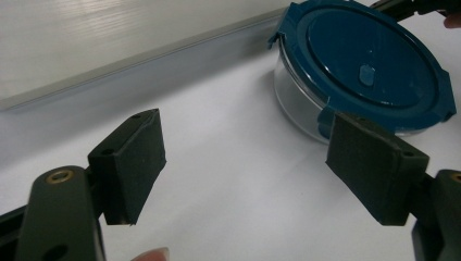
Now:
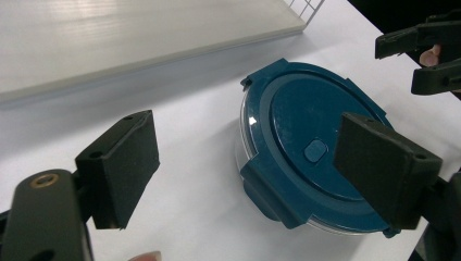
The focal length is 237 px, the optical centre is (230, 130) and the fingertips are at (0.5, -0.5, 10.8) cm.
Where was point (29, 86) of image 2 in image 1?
[38, 87]
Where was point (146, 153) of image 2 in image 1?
[153, 151]
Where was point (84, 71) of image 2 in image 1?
[91, 67]
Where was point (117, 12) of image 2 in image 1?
[121, 4]
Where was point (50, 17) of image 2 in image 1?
[54, 16]
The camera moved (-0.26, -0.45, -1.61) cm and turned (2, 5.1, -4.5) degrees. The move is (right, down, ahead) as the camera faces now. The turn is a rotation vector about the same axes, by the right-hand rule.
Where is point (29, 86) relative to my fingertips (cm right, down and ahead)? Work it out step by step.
Match in image 1: (38, 87)
Lens distortion: small
Without the rotation = (38, 87) rotated by (-2, -5.1, 4.5) degrees = (6, 76)
Shift in x = 6 − 29 = -23 px
Pixels from centre = 6 − 230 = -224 px
Depth = (focal length × move right − pixels from centre × move ahead) / shift = (237 × (-0.26) − (-224) × (-1.61)) / (-23) = (-61.62 − 360.64) / (-23) = -422.26 / (-23) = 18.4 cm
Right of the camera ≈ -15.8 cm
Down from the camera ≈ -3.5 cm
From the fingertips = (right, down, depth) − fingertips = (-15.8, -3.5, 18.4) − (0.5, -0.5, 10.8) = (-16.3, -3.0, 7.6) cm
If I closed now, would that point be between the fingertips? no
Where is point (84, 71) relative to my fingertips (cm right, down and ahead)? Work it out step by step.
Match in image 1: (91, 67)
Lens distortion: small
Without the rotation = (91, 67) rotated by (-2, -5.1, 4.5) degrees = (68, 60)
Shift in x = 68 − 84 = -16 px
Pixels from centre = 68 − 230 = -162 px
Depth = (focal length × move right − pixels from centre × move ahead) / shift = (237 × (-0.26) − (-162) × (-1.61)) / (-16) = (-61.62 − 260.82) / (-16) = -322.44 / (-16) = 20.2 cm
Right of the camera ≈ -12.6 cm
Down from the camera ≈ -5.1 cm
From the fingertips = (right, down, depth) − fingertips = (-12.6, -5.1, 20.2) − (0.5, -0.5, 10.8) = (-13.1, -4.6, 9.4) cm
If I closed now, would that point be between the fingertips? no
